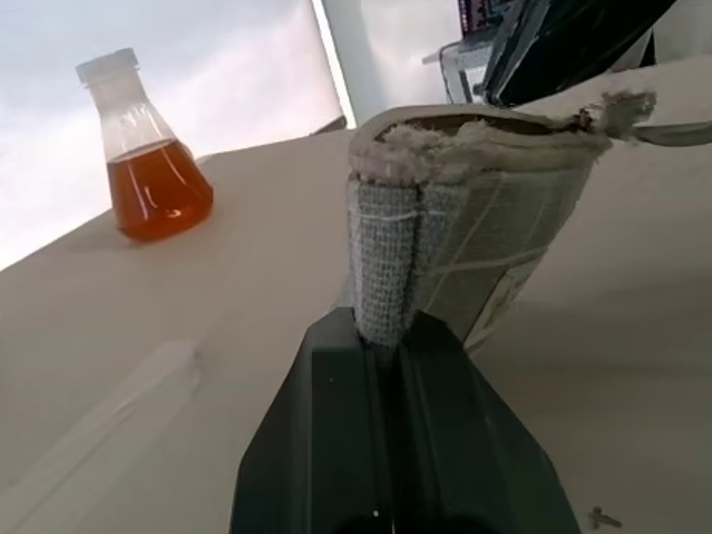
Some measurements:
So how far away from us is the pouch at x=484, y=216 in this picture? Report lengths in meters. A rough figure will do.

Roughly 0.10 m.

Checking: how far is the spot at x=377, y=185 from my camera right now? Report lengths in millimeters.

About 74 mm.

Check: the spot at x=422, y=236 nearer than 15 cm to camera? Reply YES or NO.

YES

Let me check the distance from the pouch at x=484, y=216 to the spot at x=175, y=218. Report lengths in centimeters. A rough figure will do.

Close to 50 cm.

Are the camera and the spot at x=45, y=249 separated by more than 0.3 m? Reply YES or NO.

YES

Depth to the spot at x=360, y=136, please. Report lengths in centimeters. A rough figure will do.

About 8 cm from the camera.

